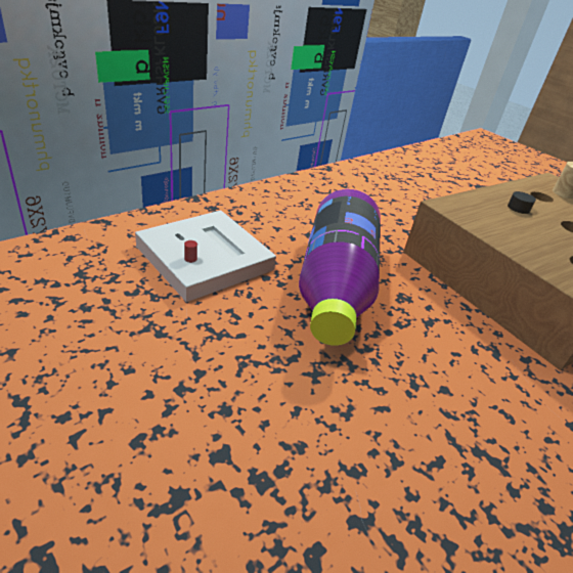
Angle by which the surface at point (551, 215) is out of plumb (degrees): 90°
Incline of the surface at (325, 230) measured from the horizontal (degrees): 37°
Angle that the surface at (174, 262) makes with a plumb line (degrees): 90°
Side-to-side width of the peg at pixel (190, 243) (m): 0.01 metres
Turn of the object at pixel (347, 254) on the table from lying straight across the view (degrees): 80°
